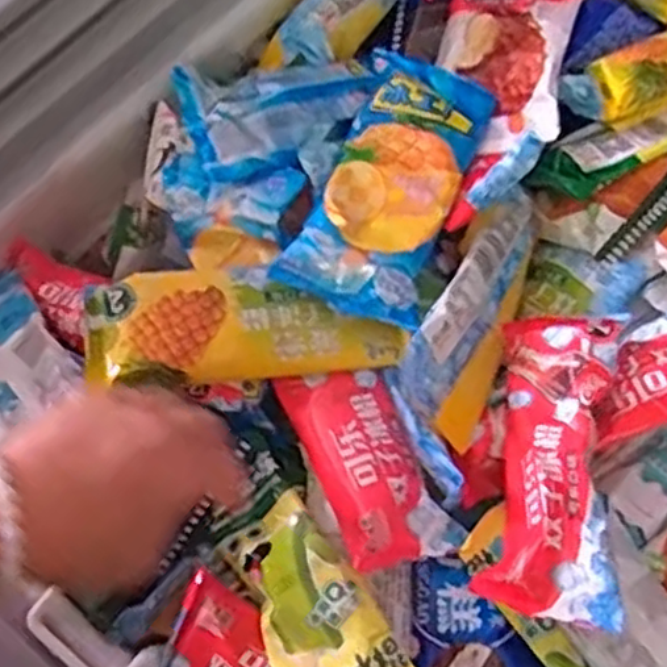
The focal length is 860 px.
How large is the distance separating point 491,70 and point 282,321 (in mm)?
232

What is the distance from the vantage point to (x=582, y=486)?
1.484ft

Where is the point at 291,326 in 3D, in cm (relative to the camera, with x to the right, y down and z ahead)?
(-2.5, -0.4, 50.6)

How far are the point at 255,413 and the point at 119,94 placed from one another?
23.5 cm

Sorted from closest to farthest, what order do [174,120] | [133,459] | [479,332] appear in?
[133,459] → [479,332] → [174,120]

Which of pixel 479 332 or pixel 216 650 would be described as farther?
pixel 479 332

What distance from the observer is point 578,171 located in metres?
0.56

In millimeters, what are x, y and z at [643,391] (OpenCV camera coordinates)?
(177, 33, 494)

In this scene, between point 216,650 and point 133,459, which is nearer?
point 133,459

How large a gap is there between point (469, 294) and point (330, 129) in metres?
0.15

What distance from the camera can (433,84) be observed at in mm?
580

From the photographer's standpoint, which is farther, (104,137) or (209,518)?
(104,137)

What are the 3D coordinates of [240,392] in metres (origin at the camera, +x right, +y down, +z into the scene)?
(-0.057, 0.036, 0.521)

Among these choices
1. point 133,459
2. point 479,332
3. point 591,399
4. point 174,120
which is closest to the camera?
point 133,459

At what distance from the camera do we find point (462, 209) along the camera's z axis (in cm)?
54.6

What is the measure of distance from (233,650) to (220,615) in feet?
0.07

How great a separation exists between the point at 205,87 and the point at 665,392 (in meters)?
0.34

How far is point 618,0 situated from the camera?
0.64 meters

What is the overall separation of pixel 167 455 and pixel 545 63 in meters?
0.37

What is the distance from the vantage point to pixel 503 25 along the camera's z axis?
0.62 m

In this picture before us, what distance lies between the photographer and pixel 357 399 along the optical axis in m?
0.50

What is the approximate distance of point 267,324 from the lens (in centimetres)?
50.3

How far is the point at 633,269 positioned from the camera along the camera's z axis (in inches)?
21.79
